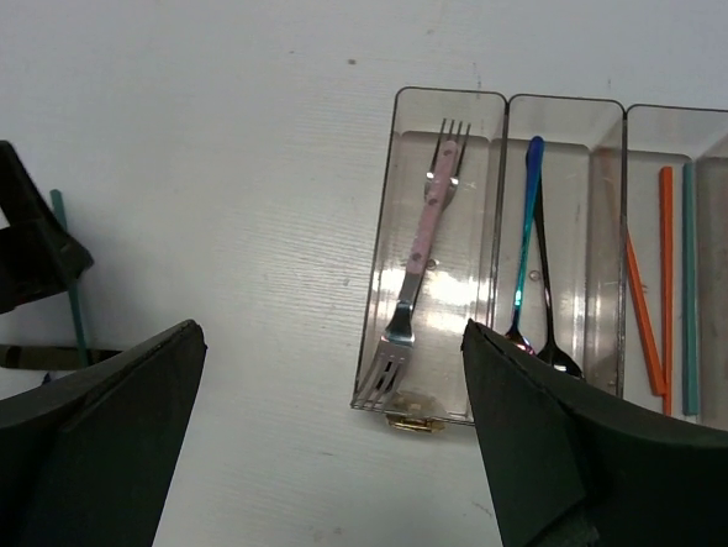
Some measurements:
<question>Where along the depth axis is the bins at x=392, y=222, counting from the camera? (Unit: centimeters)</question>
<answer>It's roughly 38.6 cm from the lens.</answer>
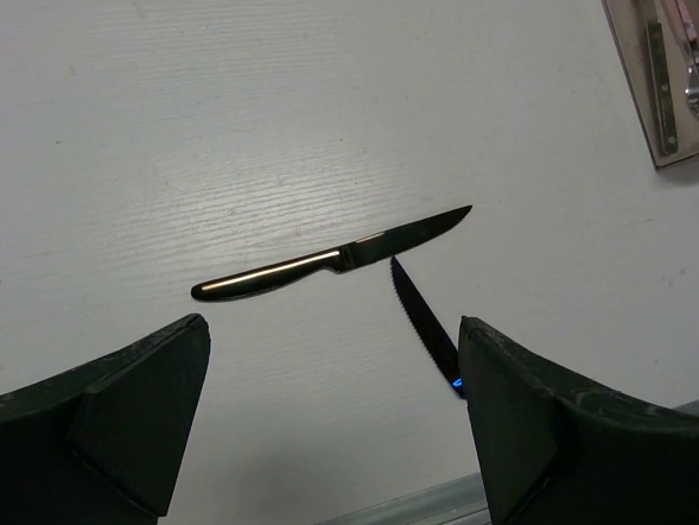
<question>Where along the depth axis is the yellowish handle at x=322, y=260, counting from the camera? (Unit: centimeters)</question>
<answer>It's roughly 33.8 cm from the lens.</answer>
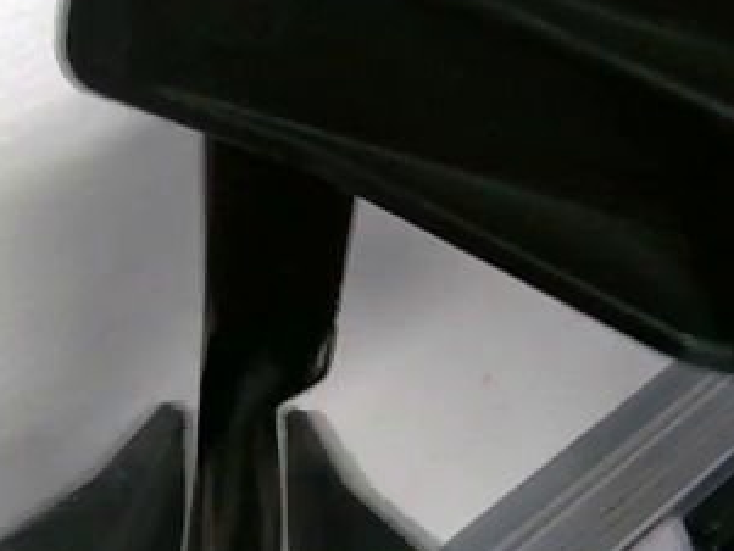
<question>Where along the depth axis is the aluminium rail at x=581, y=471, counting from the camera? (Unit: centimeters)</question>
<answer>It's roughly 33.5 cm from the lens.</answer>
